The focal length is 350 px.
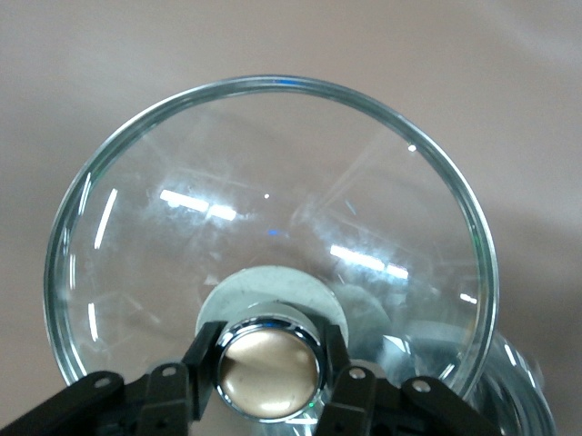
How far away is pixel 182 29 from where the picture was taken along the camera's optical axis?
0.352 meters

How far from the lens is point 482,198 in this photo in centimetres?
37.5

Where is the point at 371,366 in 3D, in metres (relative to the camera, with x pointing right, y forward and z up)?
(0.029, 0.129, -0.053)

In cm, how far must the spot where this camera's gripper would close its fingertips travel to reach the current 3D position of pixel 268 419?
3.6

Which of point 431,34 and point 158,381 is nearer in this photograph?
point 158,381

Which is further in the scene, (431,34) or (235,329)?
(431,34)

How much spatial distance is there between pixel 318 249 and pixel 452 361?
9.8 cm

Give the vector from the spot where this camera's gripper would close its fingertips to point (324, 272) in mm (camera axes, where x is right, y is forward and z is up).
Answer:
(29, 51, 31)

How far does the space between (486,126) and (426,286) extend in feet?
0.781

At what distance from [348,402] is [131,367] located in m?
0.165

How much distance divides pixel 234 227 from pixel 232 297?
67 mm

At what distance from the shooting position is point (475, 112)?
1.190 feet

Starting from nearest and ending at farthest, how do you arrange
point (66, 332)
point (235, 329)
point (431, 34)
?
point (235, 329), point (66, 332), point (431, 34)

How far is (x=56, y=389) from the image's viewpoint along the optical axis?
0.405 m

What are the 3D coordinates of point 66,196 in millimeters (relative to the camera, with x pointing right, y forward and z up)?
(-114, 176, 13)

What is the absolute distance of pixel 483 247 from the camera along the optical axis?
0.184 m

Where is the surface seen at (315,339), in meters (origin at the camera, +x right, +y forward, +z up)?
(0.008, 0.132, -0.044)

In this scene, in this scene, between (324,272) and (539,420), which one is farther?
(539,420)

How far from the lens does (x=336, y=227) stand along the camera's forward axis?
0.225 metres

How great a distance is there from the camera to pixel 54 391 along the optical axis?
1.328 ft

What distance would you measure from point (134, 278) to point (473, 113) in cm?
35.3

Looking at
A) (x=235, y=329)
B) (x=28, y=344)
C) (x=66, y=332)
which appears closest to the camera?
(x=235, y=329)

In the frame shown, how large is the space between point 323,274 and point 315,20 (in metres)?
0.271

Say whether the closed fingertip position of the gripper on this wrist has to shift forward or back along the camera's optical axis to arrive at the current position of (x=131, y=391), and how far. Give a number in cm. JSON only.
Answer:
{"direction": "back", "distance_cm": 5.3}

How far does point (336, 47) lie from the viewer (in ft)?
1.162

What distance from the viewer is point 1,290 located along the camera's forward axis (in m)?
0.390

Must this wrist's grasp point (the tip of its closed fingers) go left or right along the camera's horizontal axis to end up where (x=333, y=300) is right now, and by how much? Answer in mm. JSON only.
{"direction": "right", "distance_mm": 27}
